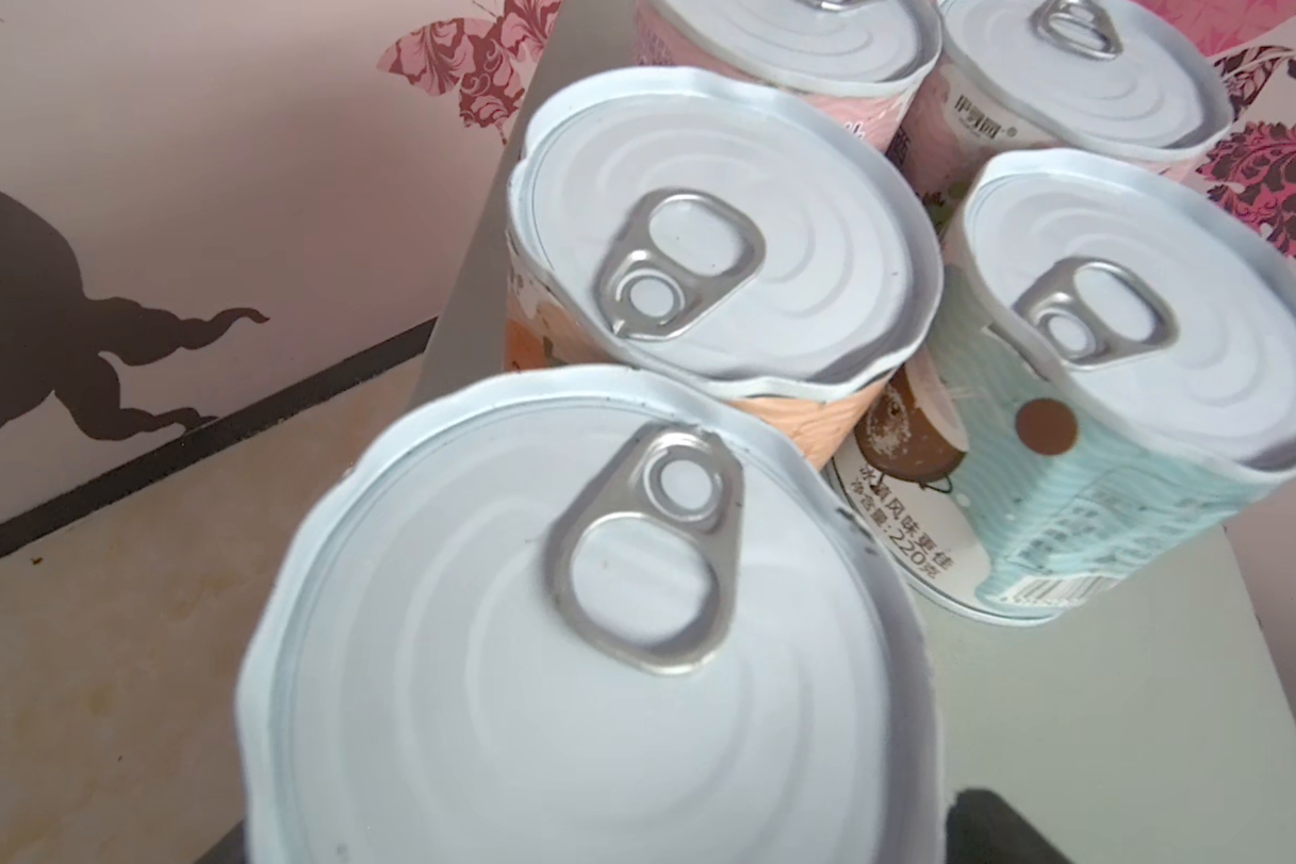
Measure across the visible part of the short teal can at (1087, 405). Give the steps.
True span ≈ 6.5 cm
Opposite edges: (944, 246), (1199, 531)
Span in pixels = √((1199 − 944)² + (531 − 246)²) = 382 px
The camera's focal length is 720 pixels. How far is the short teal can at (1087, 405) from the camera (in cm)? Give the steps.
Depth = focal length × true span ÷ span in pixels = 720 × 6.5 ÷ 382 = 12.3 cm
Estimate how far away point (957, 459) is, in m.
0.138
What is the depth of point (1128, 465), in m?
0.118
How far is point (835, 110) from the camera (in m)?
0.156
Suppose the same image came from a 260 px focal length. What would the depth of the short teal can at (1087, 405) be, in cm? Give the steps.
Depth = focal length × true span ÷ span in pixels = 260 × 6.5 ÷ 382 = 4.4 cm
